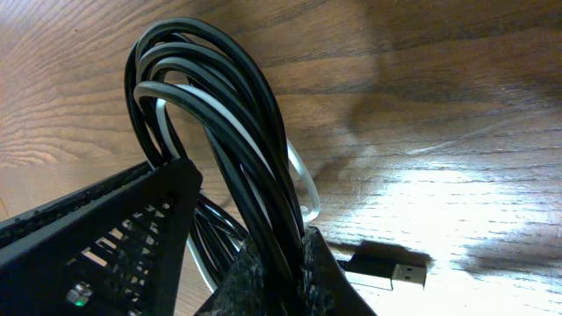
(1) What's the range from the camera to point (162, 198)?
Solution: Maybe 11.7 centimetres.
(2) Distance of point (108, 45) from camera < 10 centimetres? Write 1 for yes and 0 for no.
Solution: 0
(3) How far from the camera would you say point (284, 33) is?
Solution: Point (284, 33) sits about 12.9 centimetres away.
